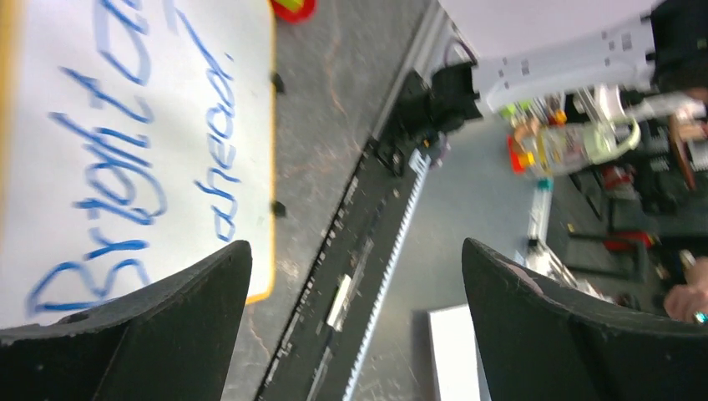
What's the distance from my viewpoint to the surface at (194, 84)?
[1] 8.8 centimeters
[2] 15.5 centimeters
[3] 5.0 centimeters
[4] 27.3 centimeters
-> 4
depth of the surface at (401, 95)
[1] 130.0 centimeters
[2] 61.7 centimeters
-> 2
Which one is closer up, the surface at (325, 100) or the surface at (214, 327)?
[1] the surface at (325, 100)
[2] the surface at (214, 327)
-> 2
